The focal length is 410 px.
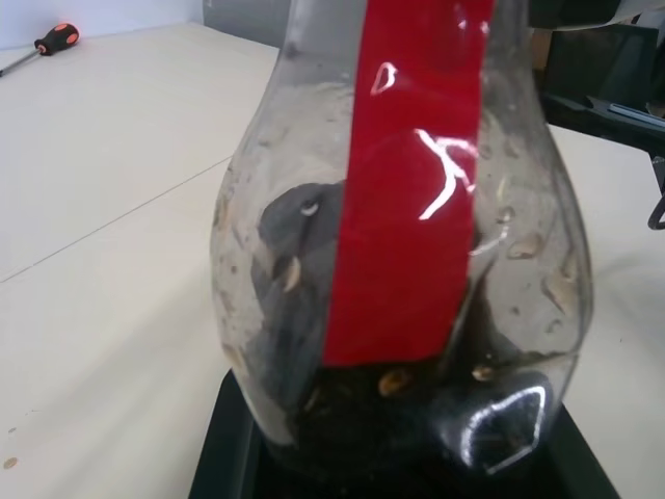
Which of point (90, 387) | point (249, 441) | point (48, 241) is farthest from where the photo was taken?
point (48, 241)

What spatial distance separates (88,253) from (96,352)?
8.6cm

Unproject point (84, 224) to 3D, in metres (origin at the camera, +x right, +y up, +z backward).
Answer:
(-0.182, 0.020, -0.298)

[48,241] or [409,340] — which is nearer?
[409,340]

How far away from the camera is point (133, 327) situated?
0.233m

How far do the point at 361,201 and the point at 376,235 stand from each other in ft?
0.035

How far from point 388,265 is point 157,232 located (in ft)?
0.856

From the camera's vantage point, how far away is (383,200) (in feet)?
0.306

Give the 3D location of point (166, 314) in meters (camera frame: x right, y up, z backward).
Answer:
(-0.099, -0.038, -0.244)

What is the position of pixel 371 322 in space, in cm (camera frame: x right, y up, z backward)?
(0.8, -1.4, -8.2)

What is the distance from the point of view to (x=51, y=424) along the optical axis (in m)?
0.187

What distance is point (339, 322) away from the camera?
0.273 feet

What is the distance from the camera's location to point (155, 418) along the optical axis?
196mm

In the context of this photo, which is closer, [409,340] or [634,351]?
[409,340]

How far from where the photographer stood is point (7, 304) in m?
0.234

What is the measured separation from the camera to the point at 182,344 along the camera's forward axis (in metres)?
0.229

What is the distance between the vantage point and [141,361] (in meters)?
0.218

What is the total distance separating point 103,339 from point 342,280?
0.644 ft

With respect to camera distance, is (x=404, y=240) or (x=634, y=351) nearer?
(x=404, y=240)

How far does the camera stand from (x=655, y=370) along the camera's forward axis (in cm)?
25.5

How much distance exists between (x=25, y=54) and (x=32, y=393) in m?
0.571

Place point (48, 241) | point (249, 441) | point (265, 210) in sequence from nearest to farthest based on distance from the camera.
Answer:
point (249, 441), point (265, 210), point (48, 241)

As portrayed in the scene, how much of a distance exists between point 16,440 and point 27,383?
0.030 meters
